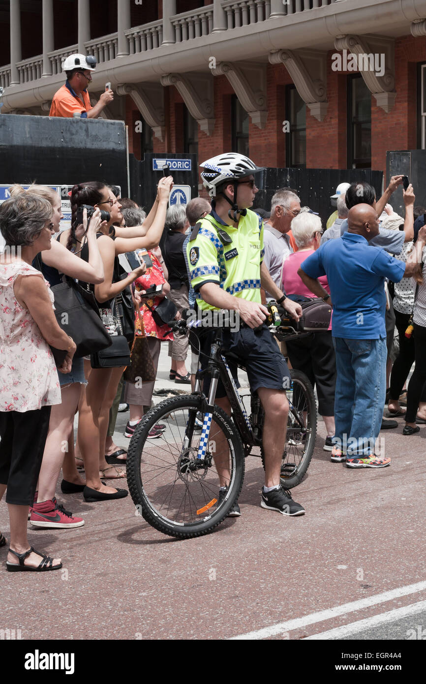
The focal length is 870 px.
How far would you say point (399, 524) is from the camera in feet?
16.7

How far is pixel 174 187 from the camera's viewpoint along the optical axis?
12.0 m

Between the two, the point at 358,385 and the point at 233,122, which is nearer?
the point at 358,385

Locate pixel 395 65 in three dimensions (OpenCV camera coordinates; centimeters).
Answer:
(363, -548, 1733)

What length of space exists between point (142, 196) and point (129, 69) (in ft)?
32.3

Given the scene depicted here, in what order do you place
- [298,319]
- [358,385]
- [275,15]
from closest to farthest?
[298,319] < [358,385] < [275,15]

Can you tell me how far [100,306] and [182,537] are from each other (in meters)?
1.83

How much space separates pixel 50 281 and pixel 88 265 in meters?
0.38

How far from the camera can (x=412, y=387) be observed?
24.6 ft

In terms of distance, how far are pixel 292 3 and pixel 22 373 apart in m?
15.5

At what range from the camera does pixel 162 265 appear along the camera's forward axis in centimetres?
845

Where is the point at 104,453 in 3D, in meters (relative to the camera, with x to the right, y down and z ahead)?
(-0.79, 0.81, 6.34)

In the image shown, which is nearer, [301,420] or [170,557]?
[170,557]

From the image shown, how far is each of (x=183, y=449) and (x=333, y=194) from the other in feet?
34.8

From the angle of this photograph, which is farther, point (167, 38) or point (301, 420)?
point (167, 38)

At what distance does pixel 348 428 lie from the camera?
6.68 m

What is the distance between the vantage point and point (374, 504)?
18.1 ft

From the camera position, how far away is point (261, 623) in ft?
12.3

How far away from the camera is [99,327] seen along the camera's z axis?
528 cm

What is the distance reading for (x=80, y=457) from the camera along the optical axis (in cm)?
669

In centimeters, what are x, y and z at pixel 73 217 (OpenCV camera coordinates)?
(-88, -79, 551)

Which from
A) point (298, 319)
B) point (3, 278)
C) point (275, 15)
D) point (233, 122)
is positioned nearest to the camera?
point (3, 278)

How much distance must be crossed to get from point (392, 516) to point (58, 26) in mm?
26749
